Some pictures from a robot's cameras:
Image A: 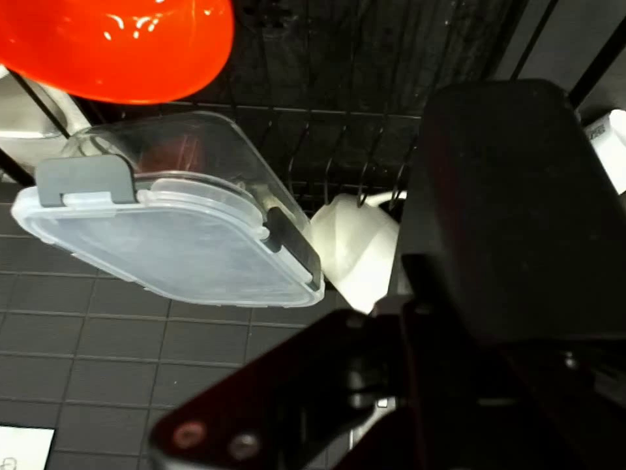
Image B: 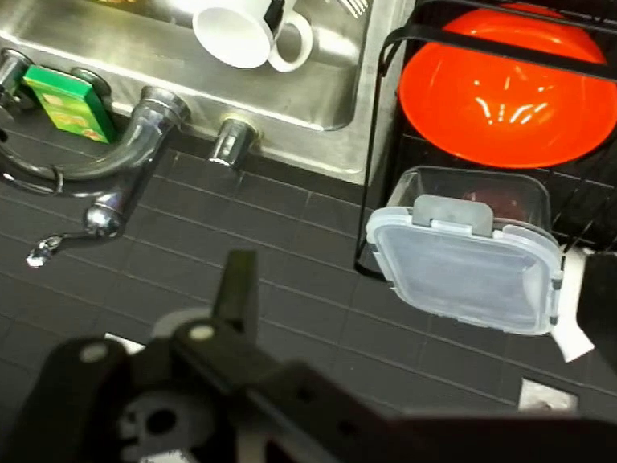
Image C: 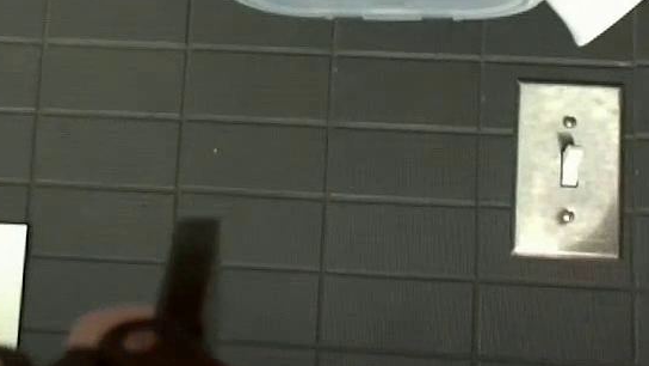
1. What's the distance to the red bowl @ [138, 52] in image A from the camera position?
The range from the camera to the red bowl @ [138, 52] in image A is 26.0 centimeters.
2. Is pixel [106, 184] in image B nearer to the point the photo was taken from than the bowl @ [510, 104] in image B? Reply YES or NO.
NO
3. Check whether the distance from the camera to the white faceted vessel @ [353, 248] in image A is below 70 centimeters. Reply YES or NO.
YES
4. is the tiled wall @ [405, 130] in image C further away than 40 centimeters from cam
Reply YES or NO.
YES
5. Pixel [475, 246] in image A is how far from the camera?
The image puts pixel [475, 246] in image A at a depth of 12.1 centimeters.
